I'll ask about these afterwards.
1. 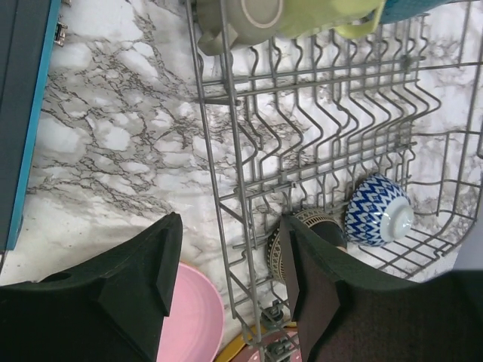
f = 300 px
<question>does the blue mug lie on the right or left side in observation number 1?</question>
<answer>Right.</answer>
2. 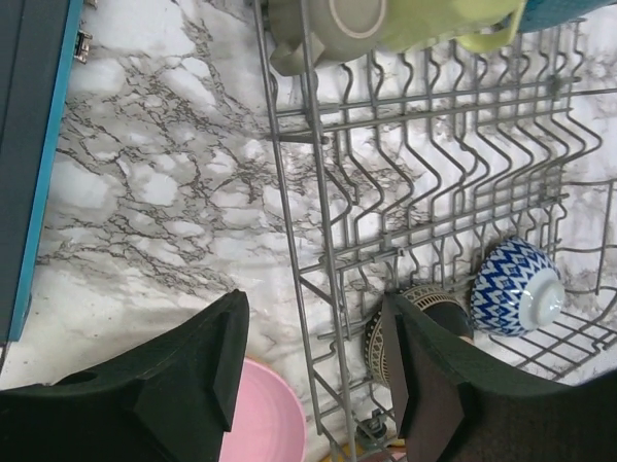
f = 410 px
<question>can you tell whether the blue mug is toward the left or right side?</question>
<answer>Right.</answer>
